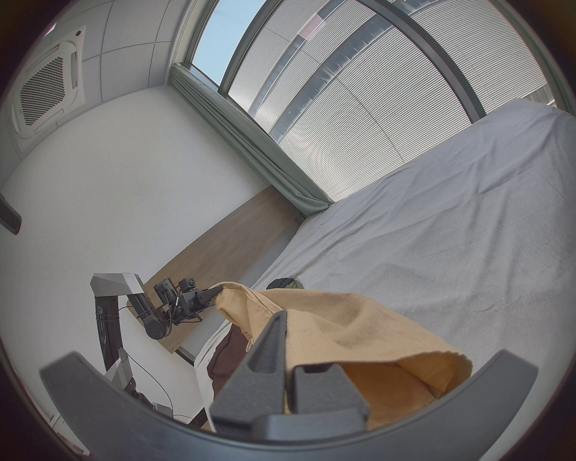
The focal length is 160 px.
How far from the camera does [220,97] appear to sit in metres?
1.135

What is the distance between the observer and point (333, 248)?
0.642 m

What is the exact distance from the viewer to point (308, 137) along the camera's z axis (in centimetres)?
114.3

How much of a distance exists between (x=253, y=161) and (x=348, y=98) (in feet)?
3.053

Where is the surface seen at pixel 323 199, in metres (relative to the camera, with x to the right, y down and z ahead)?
(0.311, -0.271, 1.316)

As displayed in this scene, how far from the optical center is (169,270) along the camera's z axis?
0.783 m

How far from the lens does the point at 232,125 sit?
48.44 inches

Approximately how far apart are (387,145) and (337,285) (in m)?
1.041

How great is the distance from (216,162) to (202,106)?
73.3 cm

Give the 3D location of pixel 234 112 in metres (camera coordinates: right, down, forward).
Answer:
(-0.488, -1.072, 1.153)

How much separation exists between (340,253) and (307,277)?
0.161 meters

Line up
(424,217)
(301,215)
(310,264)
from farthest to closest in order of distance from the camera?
(301,215) > (310,264) > (424,217)

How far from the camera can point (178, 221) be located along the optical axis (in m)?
0.942

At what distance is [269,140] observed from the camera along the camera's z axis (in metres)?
1.197

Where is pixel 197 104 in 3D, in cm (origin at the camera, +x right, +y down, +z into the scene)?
(-98.3, -136.9, 124.2)

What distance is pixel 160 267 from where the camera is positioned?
2.545ft

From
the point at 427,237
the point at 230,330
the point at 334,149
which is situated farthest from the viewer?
the point at 334,149

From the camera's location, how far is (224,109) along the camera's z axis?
115.3 cm

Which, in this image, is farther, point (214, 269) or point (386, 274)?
point (214, 269)

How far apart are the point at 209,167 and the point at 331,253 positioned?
48.88 inches

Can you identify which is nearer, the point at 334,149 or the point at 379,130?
the point at 379,130

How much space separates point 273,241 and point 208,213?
0.553 metres

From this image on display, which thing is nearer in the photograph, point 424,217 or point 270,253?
point 424,217
